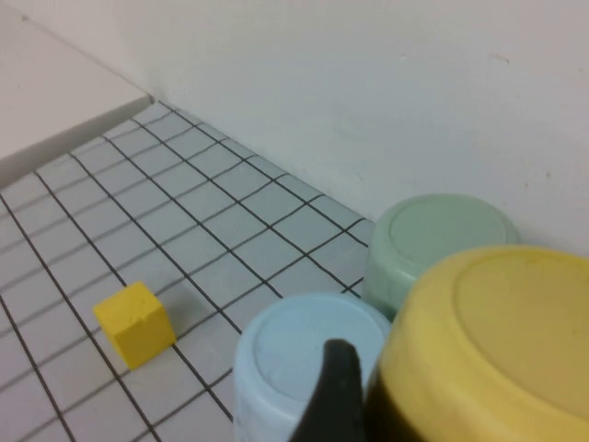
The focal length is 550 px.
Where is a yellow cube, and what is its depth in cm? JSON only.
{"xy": [132, 317], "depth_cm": 36.5}
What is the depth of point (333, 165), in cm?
46.6
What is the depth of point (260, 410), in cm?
17.6
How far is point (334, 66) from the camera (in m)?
0.405
